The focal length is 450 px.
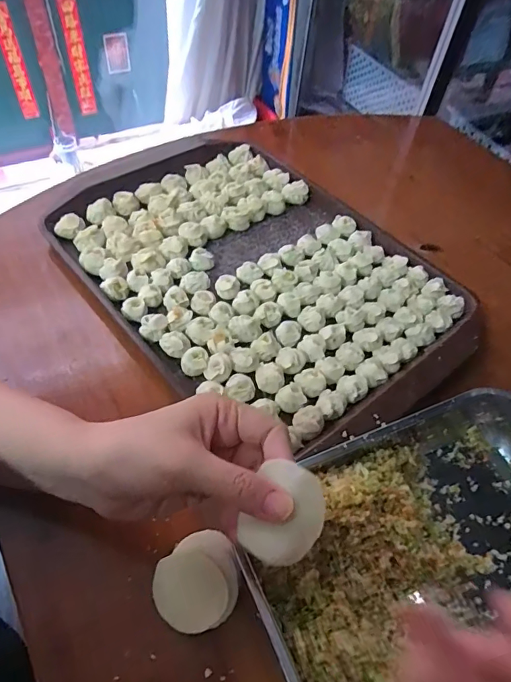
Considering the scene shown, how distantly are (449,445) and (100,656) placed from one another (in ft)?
0.965

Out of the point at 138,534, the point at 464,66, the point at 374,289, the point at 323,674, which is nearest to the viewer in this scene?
the point at 323,674

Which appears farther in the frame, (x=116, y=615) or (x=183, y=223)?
(x=183, y=223)

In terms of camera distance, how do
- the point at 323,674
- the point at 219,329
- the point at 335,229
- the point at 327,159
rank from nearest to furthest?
1. the point at 323,674
2. the point at 219,329
3. the point at 335,229
4. the point at 327,159

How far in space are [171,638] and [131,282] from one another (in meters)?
0.302

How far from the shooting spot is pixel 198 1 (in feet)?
3.798

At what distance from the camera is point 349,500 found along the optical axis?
288 mm

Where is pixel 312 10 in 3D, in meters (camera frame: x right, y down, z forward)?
(0.146, -0.852, 1.201)

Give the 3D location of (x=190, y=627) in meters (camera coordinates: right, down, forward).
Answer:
(-0.040, 0.175, 0.266)

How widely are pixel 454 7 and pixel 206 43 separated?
682 millimetres

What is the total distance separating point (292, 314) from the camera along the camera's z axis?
1.414ft

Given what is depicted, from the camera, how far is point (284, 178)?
0.567 metres

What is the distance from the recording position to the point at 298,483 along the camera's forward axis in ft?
0.764

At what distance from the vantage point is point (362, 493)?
0.290 m

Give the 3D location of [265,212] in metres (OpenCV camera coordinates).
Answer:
(0.010, -0.147, 0.526)

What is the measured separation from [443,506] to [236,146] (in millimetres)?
497

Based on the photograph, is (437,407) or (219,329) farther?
(219,329)

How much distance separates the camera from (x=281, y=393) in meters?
0.374

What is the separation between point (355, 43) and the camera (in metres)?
1.164

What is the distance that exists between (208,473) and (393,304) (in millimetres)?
294

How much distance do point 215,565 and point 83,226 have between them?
367mm

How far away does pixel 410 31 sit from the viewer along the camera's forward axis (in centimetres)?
104.2

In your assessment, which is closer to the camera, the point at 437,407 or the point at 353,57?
the point at 437,407
